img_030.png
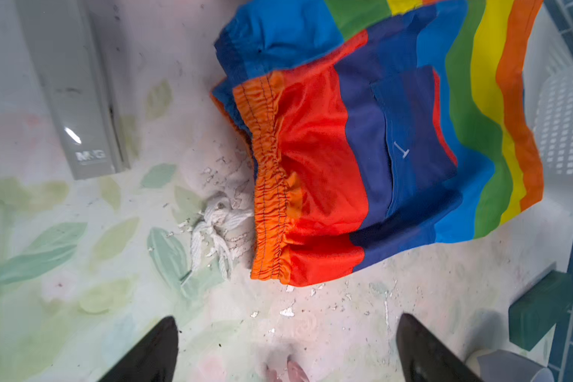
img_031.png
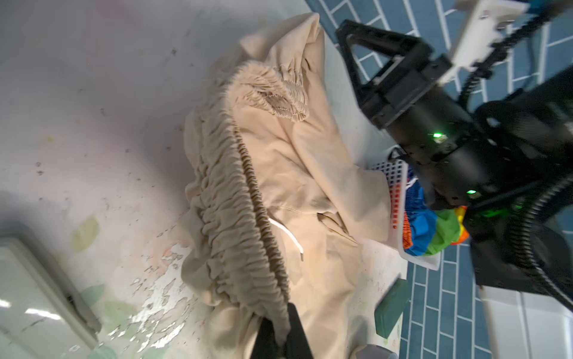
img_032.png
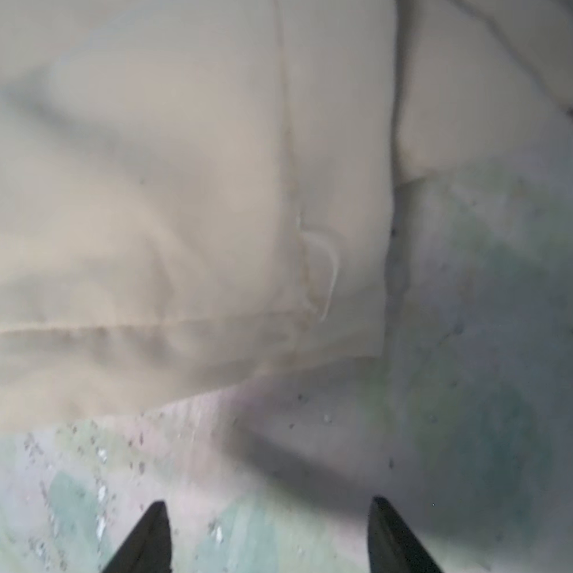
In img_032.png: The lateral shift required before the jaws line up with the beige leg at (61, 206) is 5.0 centimetres left.
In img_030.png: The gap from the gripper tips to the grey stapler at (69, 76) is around 15.8 centimetres.
